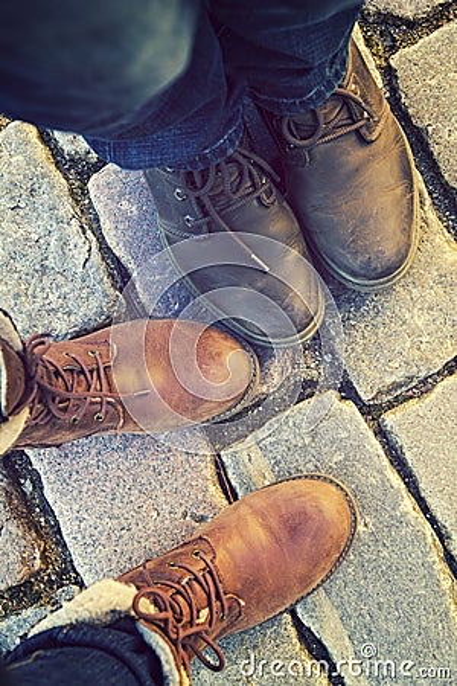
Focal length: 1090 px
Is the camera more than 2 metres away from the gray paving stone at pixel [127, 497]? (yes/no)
No
